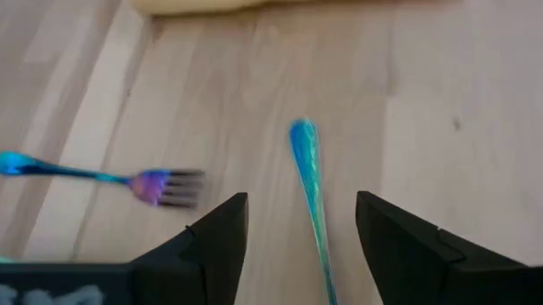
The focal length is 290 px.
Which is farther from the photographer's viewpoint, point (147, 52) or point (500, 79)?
point (147, 52)

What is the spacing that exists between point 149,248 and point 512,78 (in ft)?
0.763

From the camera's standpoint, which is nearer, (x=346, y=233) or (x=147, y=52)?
(x=346, y=233)

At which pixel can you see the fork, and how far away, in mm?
[152,183], 192 mm

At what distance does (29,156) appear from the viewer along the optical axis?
23.3 centimetres

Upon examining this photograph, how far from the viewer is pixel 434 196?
147 millimetres

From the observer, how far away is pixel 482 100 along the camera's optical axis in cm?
15.6

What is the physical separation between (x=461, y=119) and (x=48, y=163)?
0.287m

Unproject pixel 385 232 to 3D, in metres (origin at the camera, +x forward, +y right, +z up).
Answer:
(0.081, 0.032, -0.023)

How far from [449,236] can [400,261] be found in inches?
0.55

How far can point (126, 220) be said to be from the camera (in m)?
0.190

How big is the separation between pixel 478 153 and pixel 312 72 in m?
0.105

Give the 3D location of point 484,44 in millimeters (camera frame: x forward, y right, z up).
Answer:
(166, 124, 63)

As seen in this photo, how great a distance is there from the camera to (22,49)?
0.928 ft

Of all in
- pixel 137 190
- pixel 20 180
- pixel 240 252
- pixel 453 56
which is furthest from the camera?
pixel 20 180

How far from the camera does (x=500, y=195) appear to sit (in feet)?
0.458

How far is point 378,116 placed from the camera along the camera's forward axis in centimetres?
16.9

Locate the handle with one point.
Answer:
[309,185]

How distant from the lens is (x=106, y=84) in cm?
23.7
